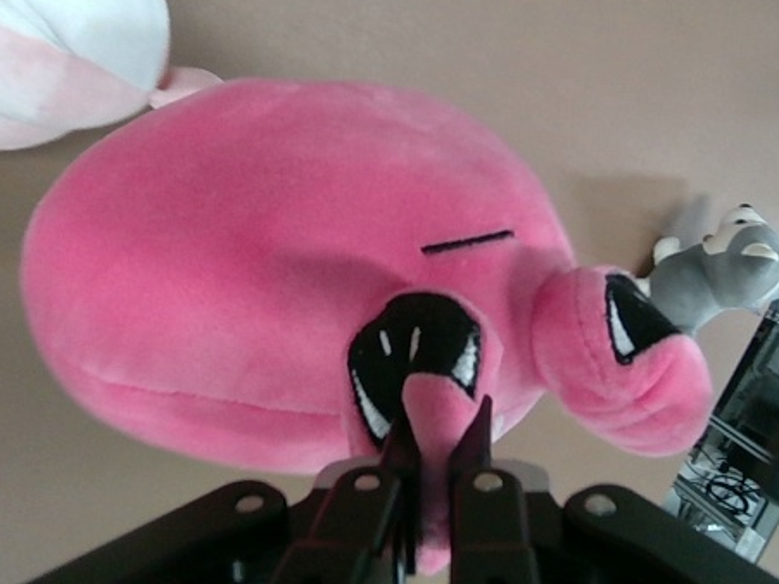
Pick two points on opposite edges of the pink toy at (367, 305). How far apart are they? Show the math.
Actual span ≈ 19.2 cm
Edge pixels: (68, 169), (681, 449)
Apparent span = sqrt((681 - 68)^2 + (449 - 169)^2) = 674 px
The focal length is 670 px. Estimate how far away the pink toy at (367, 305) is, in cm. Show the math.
Distance = focal length * actual span / apparent span = 670 * 19.2 / 674 = 19.1 cm
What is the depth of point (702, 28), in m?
0.803
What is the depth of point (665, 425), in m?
0.168
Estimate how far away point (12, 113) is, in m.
0.297
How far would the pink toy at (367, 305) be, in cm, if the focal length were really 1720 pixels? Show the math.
Distance = focal length * actual span / apparent span = 1720 * 19.2 / 674 = 49.0 cm
